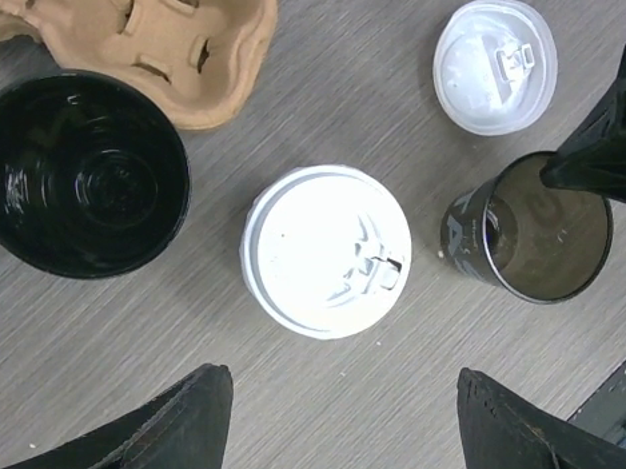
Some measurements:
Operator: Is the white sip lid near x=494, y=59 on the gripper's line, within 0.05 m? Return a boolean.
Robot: False
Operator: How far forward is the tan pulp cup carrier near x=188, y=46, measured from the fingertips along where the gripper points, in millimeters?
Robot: 231 mm.
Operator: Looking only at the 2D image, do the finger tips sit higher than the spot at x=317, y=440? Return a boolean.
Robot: True.
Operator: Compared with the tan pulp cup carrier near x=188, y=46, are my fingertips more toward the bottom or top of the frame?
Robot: Bottom.
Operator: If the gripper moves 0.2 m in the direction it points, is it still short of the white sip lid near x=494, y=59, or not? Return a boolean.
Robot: True
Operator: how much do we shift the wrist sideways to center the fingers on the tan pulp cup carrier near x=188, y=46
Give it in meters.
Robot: Left 0.091 m.
